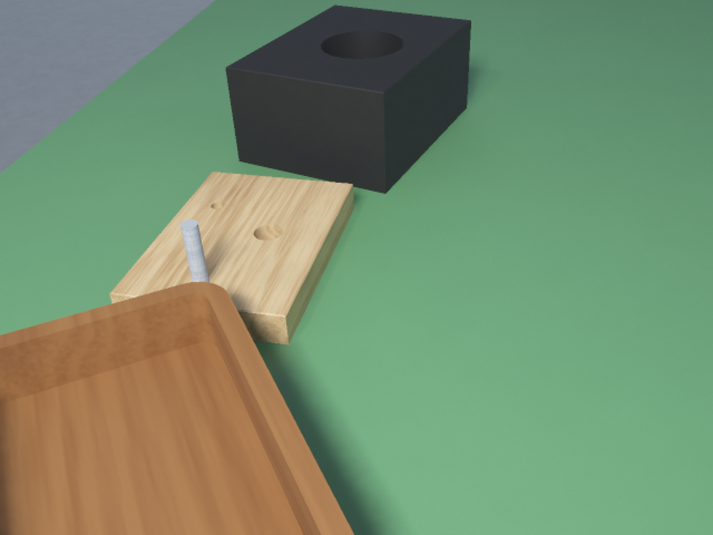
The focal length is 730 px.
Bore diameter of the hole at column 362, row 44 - 1.8 in
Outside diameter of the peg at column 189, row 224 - 0.3 in
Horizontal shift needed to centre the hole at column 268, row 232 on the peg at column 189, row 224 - 1.7 in
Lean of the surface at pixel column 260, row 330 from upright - 0 degrees
